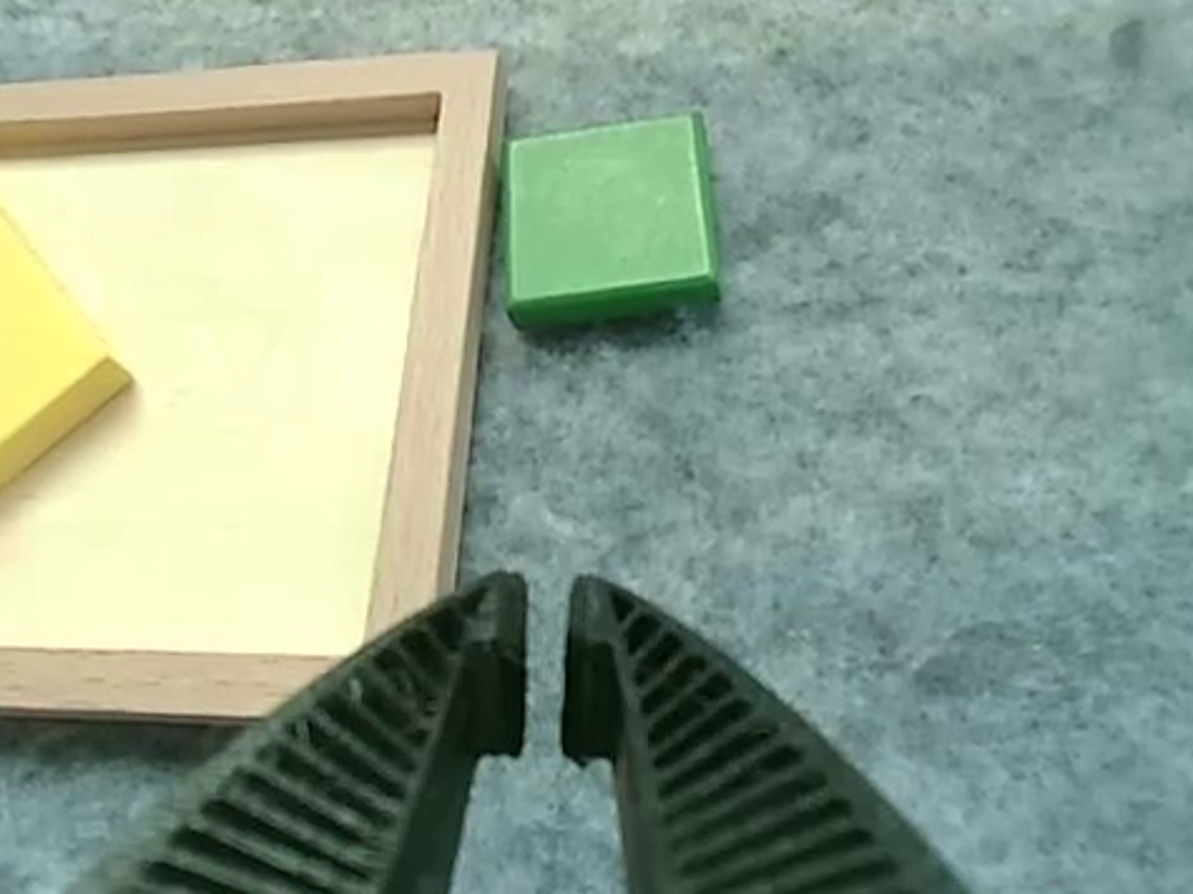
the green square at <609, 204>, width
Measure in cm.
3.4 centimetres
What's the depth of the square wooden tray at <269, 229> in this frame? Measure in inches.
8.2 inches
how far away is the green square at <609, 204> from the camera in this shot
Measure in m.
0.188 metres
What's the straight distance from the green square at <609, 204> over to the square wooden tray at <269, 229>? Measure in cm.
6.5 centimetres
